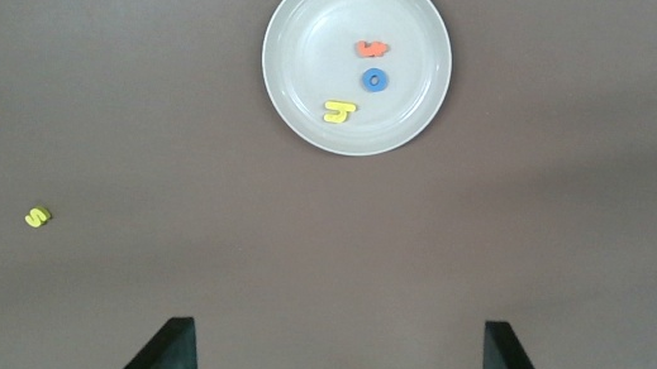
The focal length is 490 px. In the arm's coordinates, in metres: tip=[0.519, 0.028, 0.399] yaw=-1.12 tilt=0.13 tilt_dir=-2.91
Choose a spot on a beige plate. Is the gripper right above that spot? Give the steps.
Beige plate: pixel (305, 39)
Going straight down, the gripper lands at: (372, 122)
Offset right in the image ≈ -0.072 m
Offset up in the image ≈ 0.092 m
Image right, in the arm's axes = (cos(yaw), sin(yaw)) = (cos(-1.12), sin(-1.12)) = (0.436, -0.900)
Image up, in the arm's axes = (-sin(yaw), cos(yaw)) = (0.900, 0.436)
Move = offset right × image right + offset up × image up = -0.072 × (0.436, -0.900) + 0.092 × (0.900, 0.436) = (0.051, 0.105) m
New position = tip + move = (0.519, 0.028) + (0.051, 0.105) = (0.570, 0.133) m
Distance to move = √(0.051² + 0.105²) = 0.117 m
Lined up (within 0.02 m)? 0.117 ≥ 0.02, so no
